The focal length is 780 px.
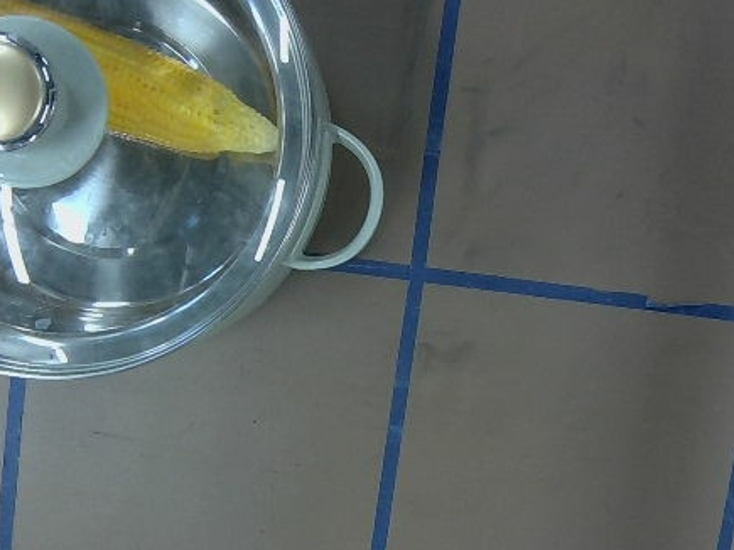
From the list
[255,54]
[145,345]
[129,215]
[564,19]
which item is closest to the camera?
[145,345]

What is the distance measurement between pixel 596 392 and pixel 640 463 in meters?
0.06

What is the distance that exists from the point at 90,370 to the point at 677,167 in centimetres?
37.8

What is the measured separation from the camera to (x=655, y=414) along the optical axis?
0.52 metres

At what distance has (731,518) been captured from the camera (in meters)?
0.52

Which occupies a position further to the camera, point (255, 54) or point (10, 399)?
point (10, 399)

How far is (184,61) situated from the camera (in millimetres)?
447

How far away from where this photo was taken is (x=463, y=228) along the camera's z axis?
0.51 meters

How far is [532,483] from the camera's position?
519mm

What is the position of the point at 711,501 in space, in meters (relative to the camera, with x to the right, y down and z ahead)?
(0.238, 0.157, 0.522)

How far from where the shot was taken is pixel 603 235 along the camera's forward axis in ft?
1.67

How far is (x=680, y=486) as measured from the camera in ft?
1.71

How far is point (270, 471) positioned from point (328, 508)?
46 mm

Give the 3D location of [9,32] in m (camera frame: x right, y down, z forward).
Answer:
(-0.136, -0.092, 0.307)

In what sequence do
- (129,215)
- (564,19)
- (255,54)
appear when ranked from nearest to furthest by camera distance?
(255,54) → (129,215) → (564,19)

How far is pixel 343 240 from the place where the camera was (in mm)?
505

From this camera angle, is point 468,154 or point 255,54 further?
point 468,154

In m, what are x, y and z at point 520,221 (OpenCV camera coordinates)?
(0.100, -0.035, 0.507)

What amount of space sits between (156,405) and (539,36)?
342 mm

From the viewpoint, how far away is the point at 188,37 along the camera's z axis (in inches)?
17.34

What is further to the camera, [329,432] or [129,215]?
[329,432]

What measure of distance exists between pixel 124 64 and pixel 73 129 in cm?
9.5

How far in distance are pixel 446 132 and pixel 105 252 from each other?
0.22 m
